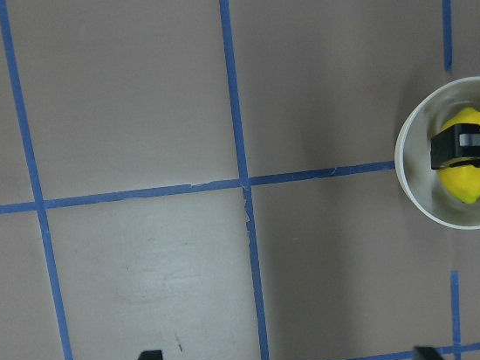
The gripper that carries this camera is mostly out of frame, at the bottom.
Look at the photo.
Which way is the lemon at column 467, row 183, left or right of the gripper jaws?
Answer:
Right.
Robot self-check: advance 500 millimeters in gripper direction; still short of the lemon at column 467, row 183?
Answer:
No.
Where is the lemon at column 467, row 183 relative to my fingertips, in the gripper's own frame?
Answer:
Right: 206 millimeters, up: 57 millimeters and forward: 266 millimeters.
